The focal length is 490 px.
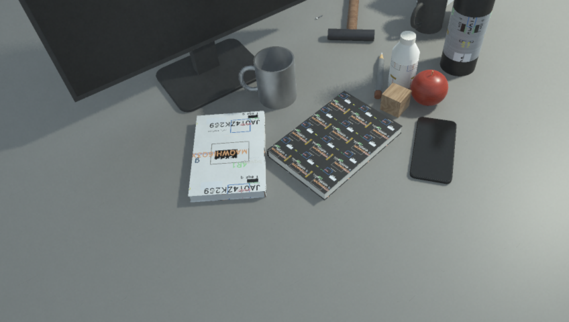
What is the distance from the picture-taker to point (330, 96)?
1.06 m

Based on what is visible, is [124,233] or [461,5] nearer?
[124,233]

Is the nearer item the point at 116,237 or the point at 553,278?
the point at 553,278

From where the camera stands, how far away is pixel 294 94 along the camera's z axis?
3.410ft

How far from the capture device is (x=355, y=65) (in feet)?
3.66

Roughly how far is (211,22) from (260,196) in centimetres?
39.8

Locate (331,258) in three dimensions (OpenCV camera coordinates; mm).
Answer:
(78, 162, 812)

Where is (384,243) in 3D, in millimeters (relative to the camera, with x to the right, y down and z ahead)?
(169, 140, 823)

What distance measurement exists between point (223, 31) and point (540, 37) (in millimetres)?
730

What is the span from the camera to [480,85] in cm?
104.6

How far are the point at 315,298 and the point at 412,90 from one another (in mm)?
476

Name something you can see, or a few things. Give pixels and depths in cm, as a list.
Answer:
- bottle (404, 60): 97.7 cm
- monitor (149, 40): 97.8 cm
- book (334, 143): 94.4 cm
- block (395, 100): 97.5 cm

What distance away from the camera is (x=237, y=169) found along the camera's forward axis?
36.28 inches

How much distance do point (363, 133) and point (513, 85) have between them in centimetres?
36.0

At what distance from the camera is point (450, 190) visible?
88.1cm

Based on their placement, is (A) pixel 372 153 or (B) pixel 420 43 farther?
(B) pixel 420 43

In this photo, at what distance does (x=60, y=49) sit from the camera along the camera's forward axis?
887 mm

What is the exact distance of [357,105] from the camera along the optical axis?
1005 millimetres
